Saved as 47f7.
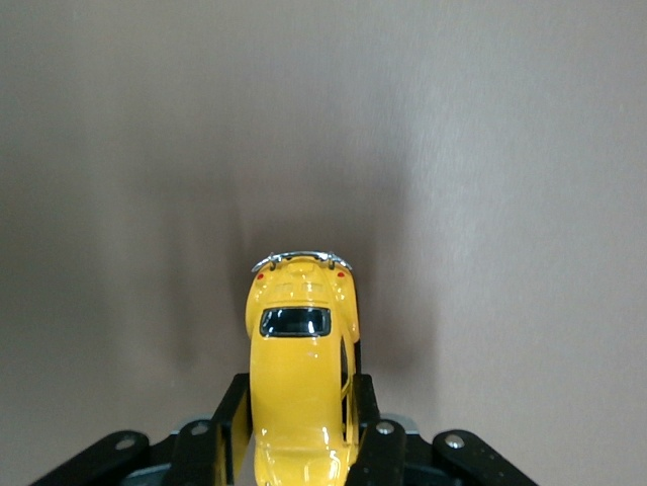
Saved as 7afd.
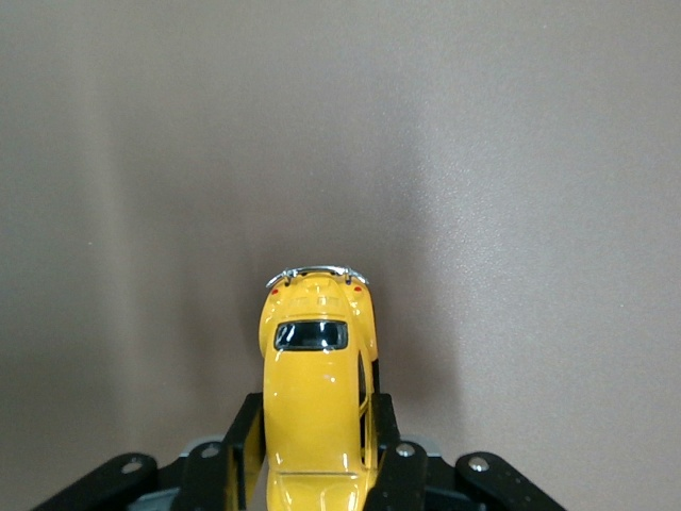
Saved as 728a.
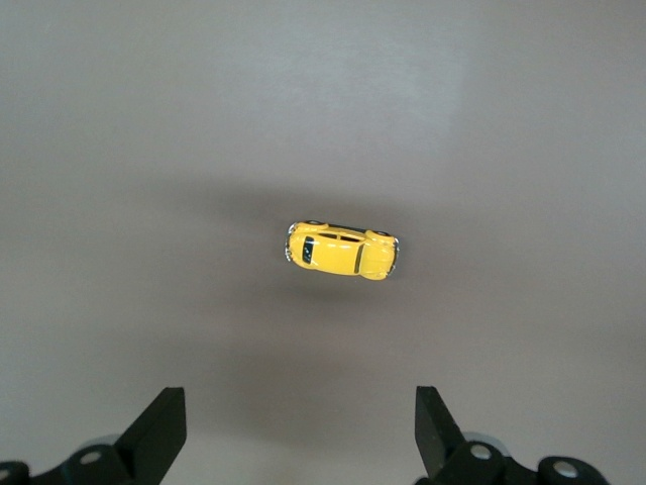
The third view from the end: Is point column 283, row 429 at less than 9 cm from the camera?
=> no
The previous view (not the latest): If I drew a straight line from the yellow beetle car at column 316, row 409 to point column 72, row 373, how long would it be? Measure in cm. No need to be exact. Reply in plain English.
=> It comes to 12 cm.
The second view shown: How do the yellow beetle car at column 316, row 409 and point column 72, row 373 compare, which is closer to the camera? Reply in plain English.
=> Going with the yellow beetle car at column 316, row 409.
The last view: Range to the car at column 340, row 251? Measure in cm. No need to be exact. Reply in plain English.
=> I'd say 37 cm.
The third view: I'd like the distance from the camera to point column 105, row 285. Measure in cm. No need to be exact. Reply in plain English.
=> I'd say 42 cm.
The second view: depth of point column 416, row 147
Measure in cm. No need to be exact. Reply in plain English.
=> Maybe 16 cm.
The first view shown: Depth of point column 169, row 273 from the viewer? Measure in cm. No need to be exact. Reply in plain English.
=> That's 17 cm.
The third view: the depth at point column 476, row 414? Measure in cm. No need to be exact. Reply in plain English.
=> It's about 46 cm away.
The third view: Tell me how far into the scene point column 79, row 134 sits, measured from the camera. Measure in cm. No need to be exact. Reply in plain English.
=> Maybe 38 cm.
